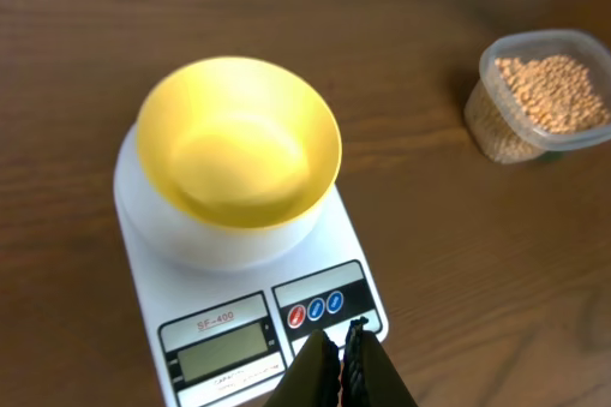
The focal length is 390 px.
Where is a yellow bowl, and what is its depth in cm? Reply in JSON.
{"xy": [238, 138], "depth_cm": 27.3}
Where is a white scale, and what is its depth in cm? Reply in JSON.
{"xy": [229, 319], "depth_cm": 25.0}
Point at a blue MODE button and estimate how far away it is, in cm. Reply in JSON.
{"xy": [336, 298], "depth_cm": 27.6}
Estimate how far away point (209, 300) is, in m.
0.250
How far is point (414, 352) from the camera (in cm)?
29.7
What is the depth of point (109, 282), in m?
0.258
